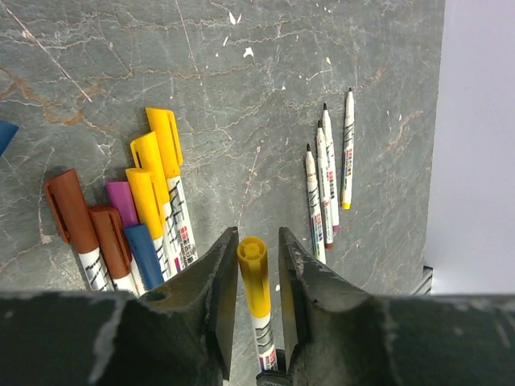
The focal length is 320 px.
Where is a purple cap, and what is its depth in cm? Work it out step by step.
Pixel: (118, 189)
Endpoints: (116, 181), (128, 226)
Apparent size = √((128 - 116)² + (226 - 181)²) = 47 px
Physical size ≈ 2.5 cm
Distance = focal length × physical size / apparent size = 320 × 2.5 / 47 = 17.0 cm
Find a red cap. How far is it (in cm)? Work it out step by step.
Pixel: (63, 192)
Endpoints: (58, 175), (83, 252)
Apparent size = √((83 - 58)² + (252 - 175)²) = 81 px
Physical size ≈ 4.0 cm
Distance = focal length × physical size / apparent size = 320 × 4.0 / 81 = 15.8 cm
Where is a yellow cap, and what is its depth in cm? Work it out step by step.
Pixel: (251, 251)
Endpoints: (243, 277), (267, 276)
Apparent size = √((267 - 243)² + (277 - 276)²) = 24 px
Physical size ≈ 1.0 cm
Distance = focal length × physical size / apparent size = 320 × 1.0 / 24 = 13.3 cm
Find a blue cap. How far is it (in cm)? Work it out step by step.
Pixel: (137, 233)
Endpoints: (135, 259), (155, 252)
Apparent size = √((155 - 135)² + (259 - 252)²) = 21 px
Physical size ≈ 1.1 cm
Distance = focal length × physical size / apparent size = 320 × 1.1 / 21 = 16.8 cm
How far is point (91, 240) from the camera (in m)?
0.157
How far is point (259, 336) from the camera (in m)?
0.156
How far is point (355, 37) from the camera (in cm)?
34.3
